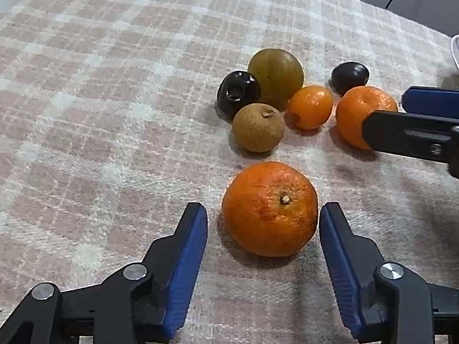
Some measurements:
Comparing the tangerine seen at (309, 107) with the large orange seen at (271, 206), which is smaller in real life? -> the tangerine
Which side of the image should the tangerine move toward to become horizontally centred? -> left
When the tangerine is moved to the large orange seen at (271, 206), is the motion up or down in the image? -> down
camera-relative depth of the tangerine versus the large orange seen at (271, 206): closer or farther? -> farther
